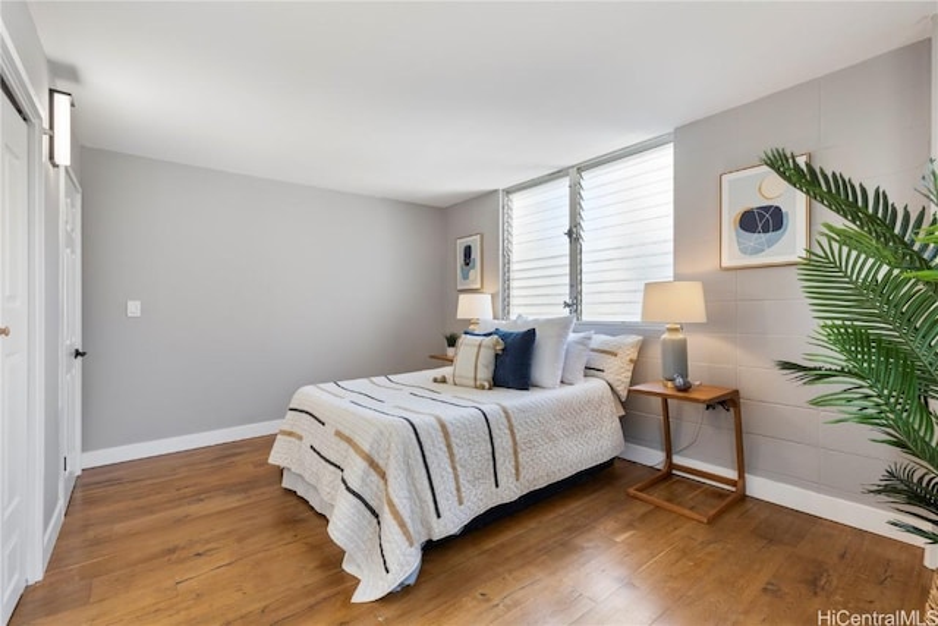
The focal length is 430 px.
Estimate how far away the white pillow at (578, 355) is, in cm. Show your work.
Opposite edges: (580, 332), (571, 384)
Actual span ≈ 36.5 cm
Span in the image = √((580 - 571)² + (384 - 332)²) = 53 px
Depth = focal length × actual span / span in the image = 430 × 36.5 / 53 = 296.1 cm
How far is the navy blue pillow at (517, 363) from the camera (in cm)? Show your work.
Opposite edges: (515, 331), (515, 389)
Actual span ≈ 37.9 cm
Span in the image = 389 - 331 = 58 px
Depth = focal length × actual span / span in the image = 430 × 37.9 / 58 = 281.0 cm
